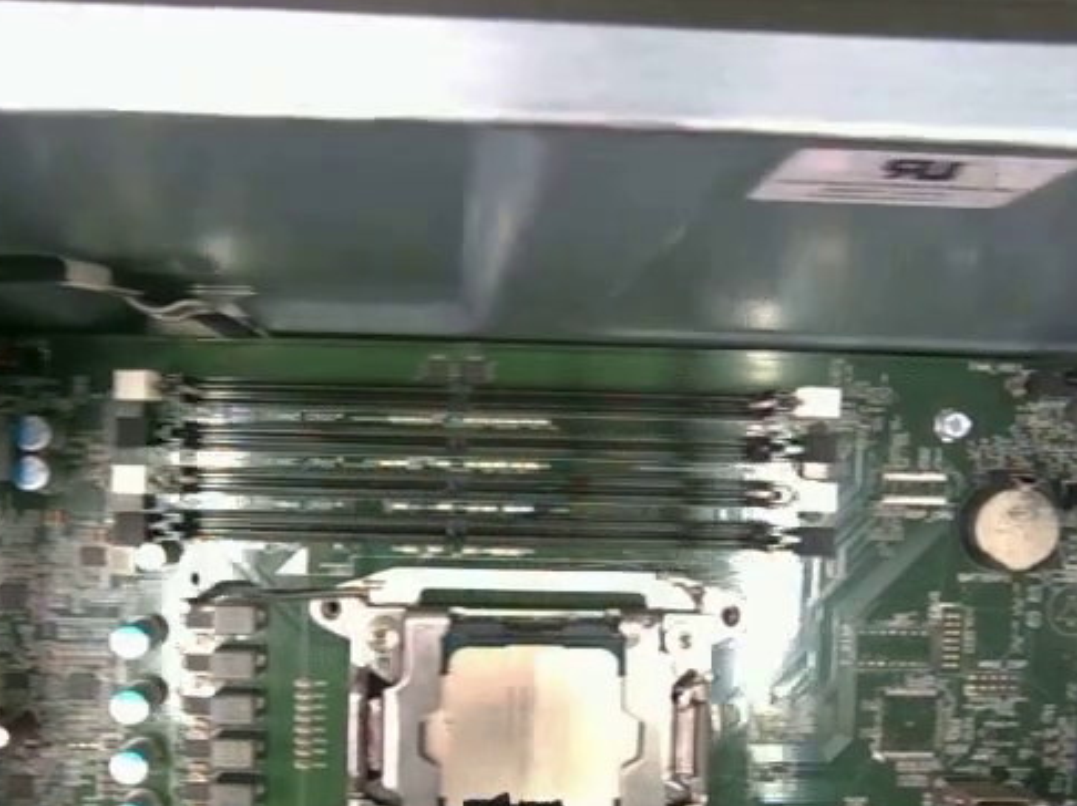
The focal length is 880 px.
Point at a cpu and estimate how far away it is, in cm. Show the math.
Position in the image: (530, 725)
Edge pixels: (427, 730), (637, 742)
Apparent size = sqrt((637 - 427)^2 + (742 - 730)^2) = 210 px
Real size: about 4.9 cm
Depth = focal length * real size / apparent size = 880 * 4.9 / 210 = 20.5 cm
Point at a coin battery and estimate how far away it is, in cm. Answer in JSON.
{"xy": [1011, 525], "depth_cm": 20.7}
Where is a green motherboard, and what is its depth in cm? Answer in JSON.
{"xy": [23, 627], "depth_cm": 20.8}
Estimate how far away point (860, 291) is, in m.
0.15
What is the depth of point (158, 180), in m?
0.11
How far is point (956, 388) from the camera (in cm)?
21.2
